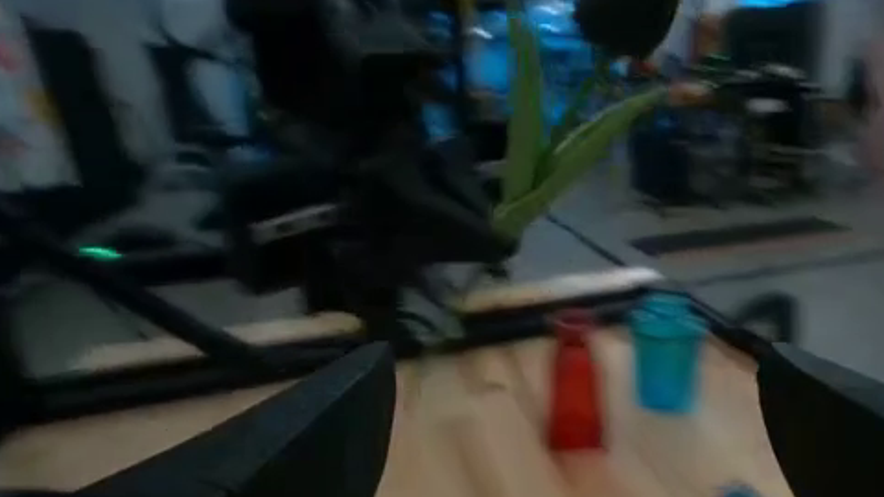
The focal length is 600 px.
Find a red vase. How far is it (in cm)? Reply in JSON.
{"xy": [577, 383], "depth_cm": 47.2}
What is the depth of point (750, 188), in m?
4.844
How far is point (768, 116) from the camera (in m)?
4.758
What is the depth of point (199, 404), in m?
0.591
